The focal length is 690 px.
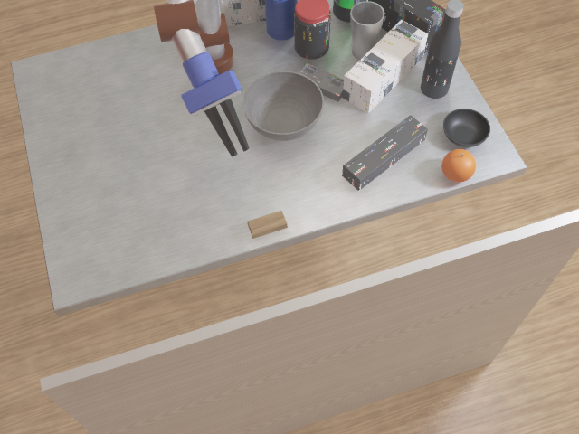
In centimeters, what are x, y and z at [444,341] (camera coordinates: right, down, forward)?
(34.8, 27.9, 155.3)

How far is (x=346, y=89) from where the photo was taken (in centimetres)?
143.9

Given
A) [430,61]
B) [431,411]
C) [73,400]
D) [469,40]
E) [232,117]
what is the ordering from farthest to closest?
[469,40], [431,411], [430,61], [232,117], [73,400]

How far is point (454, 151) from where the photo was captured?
52.48 inches

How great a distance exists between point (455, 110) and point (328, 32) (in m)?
0.320

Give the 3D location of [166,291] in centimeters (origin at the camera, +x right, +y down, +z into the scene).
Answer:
(-36.1, 22.0, 201.1)

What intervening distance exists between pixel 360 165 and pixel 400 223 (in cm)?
81.0

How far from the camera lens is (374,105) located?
1.449m

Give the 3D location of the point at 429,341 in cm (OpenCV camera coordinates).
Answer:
(30.6, 27.2, 151.2)

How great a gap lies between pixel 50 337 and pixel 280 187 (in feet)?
3.185

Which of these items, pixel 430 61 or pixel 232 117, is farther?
pixel 430 61

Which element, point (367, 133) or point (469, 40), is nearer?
point (367, 133)

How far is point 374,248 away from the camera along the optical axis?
207.3 centimetres

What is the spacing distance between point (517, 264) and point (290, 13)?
712 millimetres

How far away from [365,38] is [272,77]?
0.706 ft

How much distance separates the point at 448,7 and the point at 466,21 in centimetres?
134.5

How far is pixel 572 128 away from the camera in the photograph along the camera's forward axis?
2.284 metres

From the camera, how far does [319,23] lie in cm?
144.0

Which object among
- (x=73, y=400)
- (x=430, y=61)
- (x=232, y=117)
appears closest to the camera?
(x=73, y=400)

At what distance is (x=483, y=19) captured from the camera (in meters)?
2.539

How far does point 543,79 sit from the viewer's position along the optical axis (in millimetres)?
2392

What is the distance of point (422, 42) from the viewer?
1.467 metres
